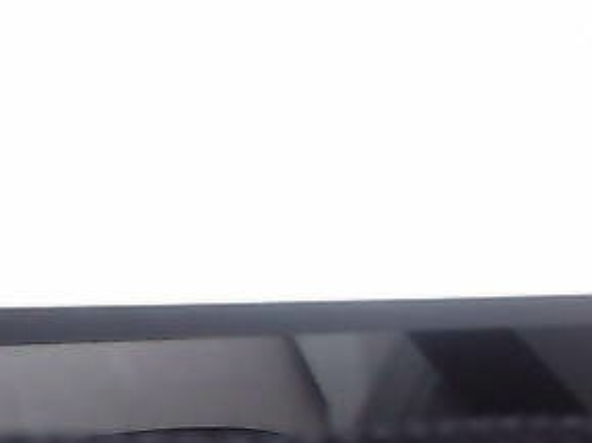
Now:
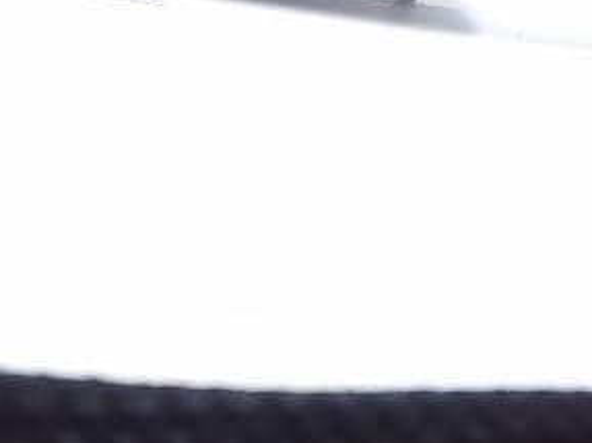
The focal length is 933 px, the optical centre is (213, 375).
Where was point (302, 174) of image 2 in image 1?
[244, 66]
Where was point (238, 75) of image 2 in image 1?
out of view
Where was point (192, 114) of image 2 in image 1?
[141, 12]
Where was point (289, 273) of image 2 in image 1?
[228, 155]
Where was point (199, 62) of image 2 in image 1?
out of view
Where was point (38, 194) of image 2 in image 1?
out of view
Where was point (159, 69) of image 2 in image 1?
out of view
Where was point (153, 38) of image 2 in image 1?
out of view
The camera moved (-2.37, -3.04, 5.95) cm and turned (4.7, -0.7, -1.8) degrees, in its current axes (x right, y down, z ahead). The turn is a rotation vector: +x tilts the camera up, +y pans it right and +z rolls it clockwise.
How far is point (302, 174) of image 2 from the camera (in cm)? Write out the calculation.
Match in image 1: (244, 66)
Lens distortion: small
Corrected for the turn = (244, 66) rotated by (-4.7, 0.7, 1.8) degrees = (263, 150)
Disparity in x = 263 - 302 = -39 px
Pixels from centre = 263 - 213 = 50 px
Depth = (focal length * move right - pixels from centre * move ahead) / disparity = (933 * (-2.37) - 50 * 5.95) / (-39) = (-2211.21 - 297.5) / (-39) = -2508.71 / (-39) = 64.3 cm
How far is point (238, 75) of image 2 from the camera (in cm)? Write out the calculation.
Match in image 1: out of view, so can't triangulate
Depth ≈ 76.4 cm
